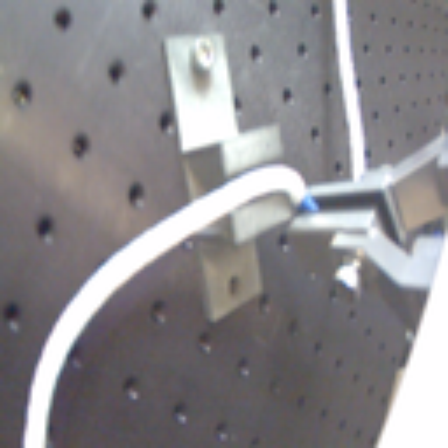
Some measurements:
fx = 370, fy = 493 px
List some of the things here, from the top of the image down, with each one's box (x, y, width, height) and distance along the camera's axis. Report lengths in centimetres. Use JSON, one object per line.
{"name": "white cable", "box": [332, 0, 36, 182], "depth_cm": 19.1}
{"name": "silver metal bracket", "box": [164, 35, 130, 287], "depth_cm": 12.1}
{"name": "metal screw", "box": [192, 38, 22, 36], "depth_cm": 14.0}
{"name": "white cable", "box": [24, 164, 280, 284], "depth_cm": 12.5}

